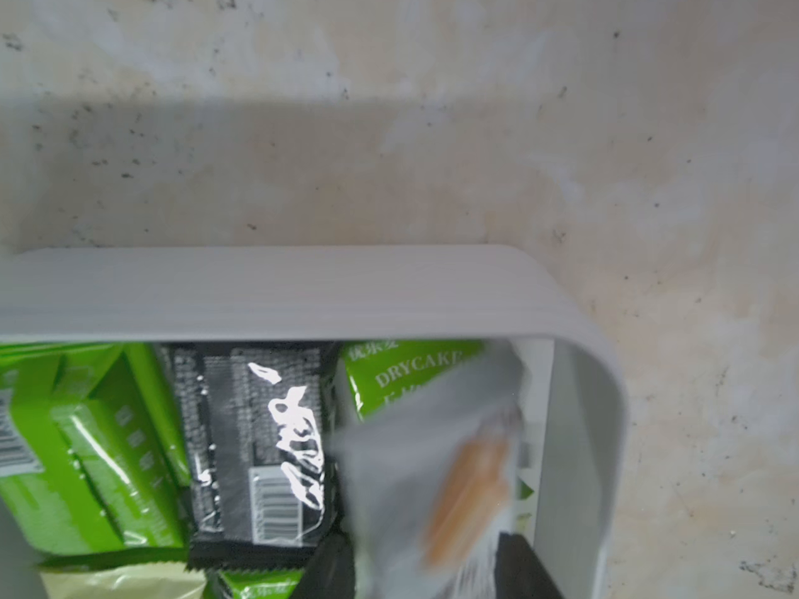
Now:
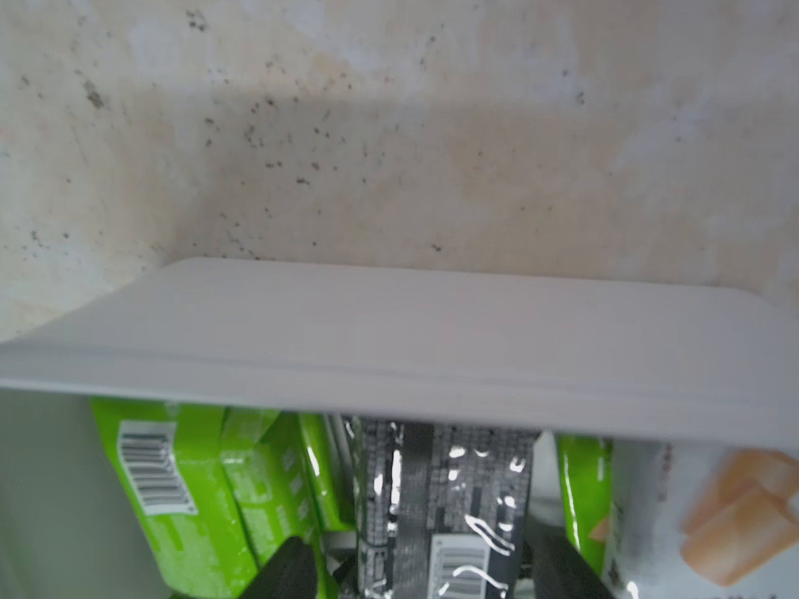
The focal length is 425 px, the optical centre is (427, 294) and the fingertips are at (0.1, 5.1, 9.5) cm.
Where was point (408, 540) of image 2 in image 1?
[227, 473]
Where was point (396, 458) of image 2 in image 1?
[205, 399]
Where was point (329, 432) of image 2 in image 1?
[170, 391]
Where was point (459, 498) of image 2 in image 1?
[267, 433]
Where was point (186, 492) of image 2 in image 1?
[29, 451]
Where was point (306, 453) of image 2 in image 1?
[147, 411]
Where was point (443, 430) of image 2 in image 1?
[241, 372]
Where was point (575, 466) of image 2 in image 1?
[360, 383]
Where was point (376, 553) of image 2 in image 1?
[202, 488]
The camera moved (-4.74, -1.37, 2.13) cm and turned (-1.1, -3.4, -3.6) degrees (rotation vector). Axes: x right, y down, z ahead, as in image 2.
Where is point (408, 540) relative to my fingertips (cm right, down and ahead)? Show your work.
Same point in image 1: (227, 473)
Lens distortion: small
Corrected for the turn = (227, 473) rotated by (1.1, 3.4, 3.6) degrees = (248, 447)
Parallax in x = 248 - 408 = -160 px
Pixels from centre = 248 - 427 = -179 px
Depth = (focal length · move right - pixels from centre · move ahead) / parallax = (425 · (-4.74) - (-179) · 2.13) / (-160) = (-2014.5 - (-381.27)) / (-160) = -1633.23 / (-160) = 10.2 cm
Right of the camera ≈ -0.4 cm
Down from the camera ≈ 5.5 cm
Offset = (right, down, depth) - fingertips = (-0.4, 5.5, 10.2) - (0.1, 5.1, 9.5) = (-0.5, 0.4, 0.7) cm
Is that point where the fingertips would close? yes
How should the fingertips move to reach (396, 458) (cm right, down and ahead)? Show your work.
Same point in image 1: (205, 399)
Lens distortion: small
Corrected for the turn = (205, 399) rotated by (1.1, 3.4, 3.6) degrees = (231, 375)
Parallax in x = 231 - 396 = -165 px
Pixels from centre = 231 - 427 = -196 px
Depth = (focal length · move right - pixels from centre · move ahead) / parallax = (425 · (-4.74) - (-196) · 2.13) / (-165) = (-2014.5 - (-417.48)) / (-165) = -1597.02 / (-165) = 9.7 cm
Right of the camera ≈ -0.7 cm
Down from the camera ≈ 3.4 cm
Offset = (right, down, depth) - fingertips = (-0.7, 3.4, 9.7) - (0.1, 5.1, 9.5) = (-0.8, -1.7, 0.2) cm
Is that point where the fingertips would close? maybe
